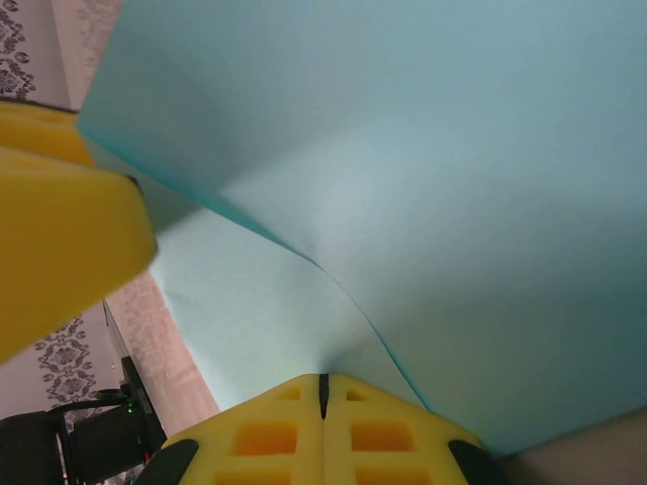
Question: Pixel column 578, row 410 — depth? Reply in plain English.
Answer: The picture puts pixel column 578, row 410 at a depth of 5.3 centimetres.

Question: For this image, is pixel column 224, row 427 less than 9 centimetres away from the camera?
Answer: Yes

Question: How far off is pixel column 282, row 381 from whoever took this picture? Reply in plain English.
Answer: In this image, the depth of pixel column 282, row 381 is roughly 10.3 centimetres.

Question: Say the depth of pixel column 324, row 193. Reply in plain English.
Answer: Pixel column 324, row 193 appears at a camera distance of 7.7 centimetres.

Question: the depth at pixel column 262, row 329? Reply in plain English.
Answer: Pixel column 262, row 329 is at a depth of 10.1 centimetres.

